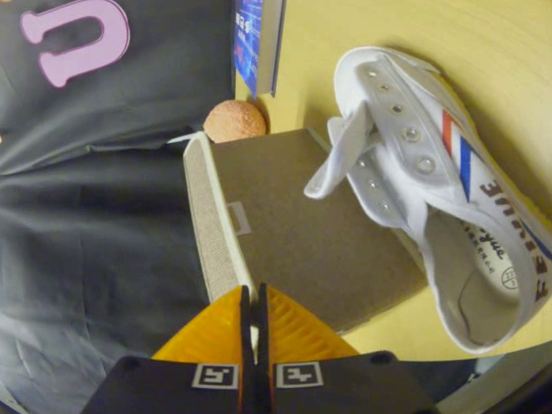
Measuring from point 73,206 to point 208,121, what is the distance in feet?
1.974

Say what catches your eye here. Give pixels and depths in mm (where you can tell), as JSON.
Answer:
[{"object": "blue book", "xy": [258, 27], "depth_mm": 322}, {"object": "orange ball", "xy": [235, 120], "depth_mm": 503}, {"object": "storage box", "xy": [300, 231]}, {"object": "wooden table", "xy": [425, 23], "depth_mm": 134}]

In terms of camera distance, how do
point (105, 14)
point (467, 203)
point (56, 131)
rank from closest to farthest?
point (467, 203)
point (105, 14)
point (56, 131)

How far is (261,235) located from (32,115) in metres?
0.987

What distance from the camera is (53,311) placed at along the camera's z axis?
0.585 meters

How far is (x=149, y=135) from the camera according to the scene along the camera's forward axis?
0.870 meters

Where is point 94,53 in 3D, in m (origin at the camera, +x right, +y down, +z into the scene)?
(-0.520, -0.497, 0.533)

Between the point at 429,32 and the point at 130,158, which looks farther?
the point at 130,158

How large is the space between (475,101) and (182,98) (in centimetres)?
85.2

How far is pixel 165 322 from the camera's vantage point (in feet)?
2.105

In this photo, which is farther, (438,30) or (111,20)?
(111,20)

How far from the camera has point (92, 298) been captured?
63.4 centimetres

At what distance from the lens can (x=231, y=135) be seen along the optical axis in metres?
0.521

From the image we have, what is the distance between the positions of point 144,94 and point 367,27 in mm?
771

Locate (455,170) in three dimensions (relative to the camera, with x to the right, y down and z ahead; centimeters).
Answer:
(7.7, -1.5, 9.7)

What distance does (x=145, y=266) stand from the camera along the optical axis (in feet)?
2.298

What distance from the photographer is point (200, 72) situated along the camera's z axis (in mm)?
723

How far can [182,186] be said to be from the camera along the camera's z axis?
0.839 meters
